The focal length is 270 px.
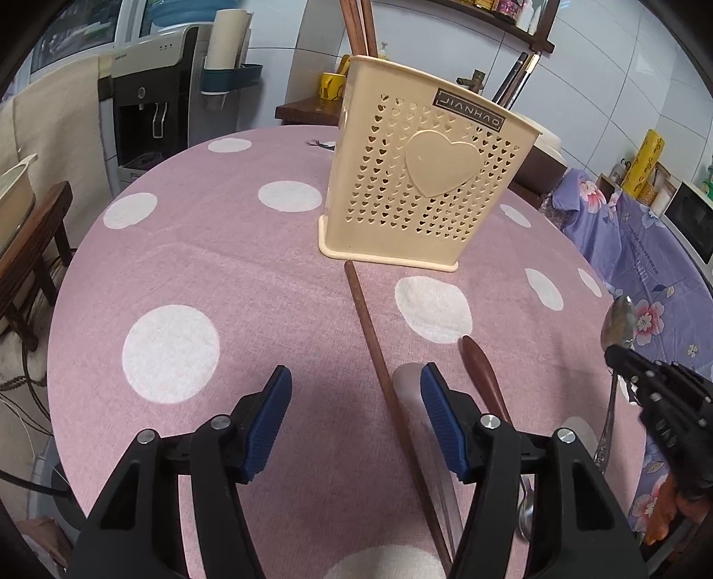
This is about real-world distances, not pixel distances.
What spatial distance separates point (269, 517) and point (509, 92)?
1.128ft

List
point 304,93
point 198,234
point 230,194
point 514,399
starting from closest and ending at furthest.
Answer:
1. point 514,399
2. point 198,234
3. point 230,194
4. point 304,93

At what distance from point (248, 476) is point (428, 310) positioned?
0.572 ft

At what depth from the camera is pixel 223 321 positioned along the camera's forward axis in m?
0.16

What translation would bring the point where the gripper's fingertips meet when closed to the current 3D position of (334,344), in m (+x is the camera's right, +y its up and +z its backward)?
(-0.014, 0.007, -0.038)

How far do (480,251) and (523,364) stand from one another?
0.14m

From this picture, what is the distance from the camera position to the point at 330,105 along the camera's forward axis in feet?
2.25

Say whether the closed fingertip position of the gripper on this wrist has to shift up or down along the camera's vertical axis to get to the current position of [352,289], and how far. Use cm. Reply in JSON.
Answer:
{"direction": "up", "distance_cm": 4.1}

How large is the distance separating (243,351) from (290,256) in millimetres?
89

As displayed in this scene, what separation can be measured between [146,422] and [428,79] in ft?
0.81

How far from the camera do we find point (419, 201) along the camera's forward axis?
0.608ft

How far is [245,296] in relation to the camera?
0.575ft

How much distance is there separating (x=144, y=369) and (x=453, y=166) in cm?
23.5

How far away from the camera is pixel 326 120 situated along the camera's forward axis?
1.967 ft

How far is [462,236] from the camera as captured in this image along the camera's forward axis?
217 millimetres

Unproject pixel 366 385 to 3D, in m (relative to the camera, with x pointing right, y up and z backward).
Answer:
(0.005, -0.051, -0.154)

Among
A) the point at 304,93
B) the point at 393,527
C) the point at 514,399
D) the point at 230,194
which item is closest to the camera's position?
the point at 393,527

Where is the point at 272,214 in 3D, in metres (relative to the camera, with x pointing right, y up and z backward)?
(-0.081, 0.081, -0.242)

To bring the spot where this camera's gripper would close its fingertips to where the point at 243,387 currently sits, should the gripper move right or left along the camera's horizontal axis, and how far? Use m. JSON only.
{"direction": "left", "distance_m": 0.062}

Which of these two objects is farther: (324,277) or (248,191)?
(248,191)

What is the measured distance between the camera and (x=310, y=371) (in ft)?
0.50

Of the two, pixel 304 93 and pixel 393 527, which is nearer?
pixel 393 527

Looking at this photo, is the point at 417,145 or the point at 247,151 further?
the point at 247,151

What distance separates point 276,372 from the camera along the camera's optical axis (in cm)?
10.6

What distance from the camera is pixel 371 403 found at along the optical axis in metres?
0.15

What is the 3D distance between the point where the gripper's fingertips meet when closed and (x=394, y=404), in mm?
38

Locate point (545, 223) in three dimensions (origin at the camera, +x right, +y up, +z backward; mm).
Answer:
(391, 157, -455)
